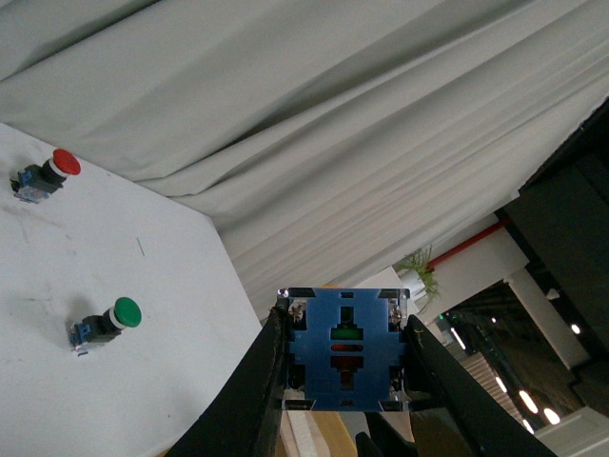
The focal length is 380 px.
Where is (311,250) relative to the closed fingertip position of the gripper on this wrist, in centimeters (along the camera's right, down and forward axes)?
(1.5, 3.9, 126.3)

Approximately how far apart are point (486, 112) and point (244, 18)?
2.676ft

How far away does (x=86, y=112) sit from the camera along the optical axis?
53.8cm

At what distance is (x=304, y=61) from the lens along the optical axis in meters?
0.631

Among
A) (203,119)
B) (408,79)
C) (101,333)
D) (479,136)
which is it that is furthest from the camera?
(479,136)

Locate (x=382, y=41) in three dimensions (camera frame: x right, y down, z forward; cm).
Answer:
(13.8, -34.4, 67.4)

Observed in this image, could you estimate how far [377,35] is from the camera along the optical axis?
64.4cm

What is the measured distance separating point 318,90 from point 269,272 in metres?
0.758

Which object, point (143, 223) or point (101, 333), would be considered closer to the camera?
point (101, 333)

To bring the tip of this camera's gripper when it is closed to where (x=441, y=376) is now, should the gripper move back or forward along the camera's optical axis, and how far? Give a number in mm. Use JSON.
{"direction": "back", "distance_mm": 26}

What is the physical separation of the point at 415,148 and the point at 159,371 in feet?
2.855

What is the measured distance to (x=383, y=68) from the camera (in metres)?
0.737

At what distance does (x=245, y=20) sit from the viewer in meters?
0.514

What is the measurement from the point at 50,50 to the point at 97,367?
0.373 m

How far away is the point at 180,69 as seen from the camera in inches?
21.21

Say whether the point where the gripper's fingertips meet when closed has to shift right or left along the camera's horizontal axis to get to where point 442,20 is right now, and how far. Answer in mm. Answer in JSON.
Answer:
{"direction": "right", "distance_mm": 243}

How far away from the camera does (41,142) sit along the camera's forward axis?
0.566m

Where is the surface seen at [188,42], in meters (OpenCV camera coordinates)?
(-0.156, -0.257, 0.505)

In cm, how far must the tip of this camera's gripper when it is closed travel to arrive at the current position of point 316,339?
1.2

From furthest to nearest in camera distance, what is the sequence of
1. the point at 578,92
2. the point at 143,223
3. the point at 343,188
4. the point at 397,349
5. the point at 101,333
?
the point at 578,92 > the point at 343,188 > the point at 143,223 > the point at 101,333 > the point at 397,349

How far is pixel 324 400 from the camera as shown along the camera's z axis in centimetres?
9.0

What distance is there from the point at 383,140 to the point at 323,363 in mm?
943

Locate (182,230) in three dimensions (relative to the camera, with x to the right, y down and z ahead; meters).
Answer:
(-0.269, -0.007, 0.830)

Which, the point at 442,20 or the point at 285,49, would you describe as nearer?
the point at 285,49

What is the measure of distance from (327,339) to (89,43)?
502 mm

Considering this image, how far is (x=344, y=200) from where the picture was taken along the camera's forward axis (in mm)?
1141

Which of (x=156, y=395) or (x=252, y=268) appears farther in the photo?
(x=252, y=268)
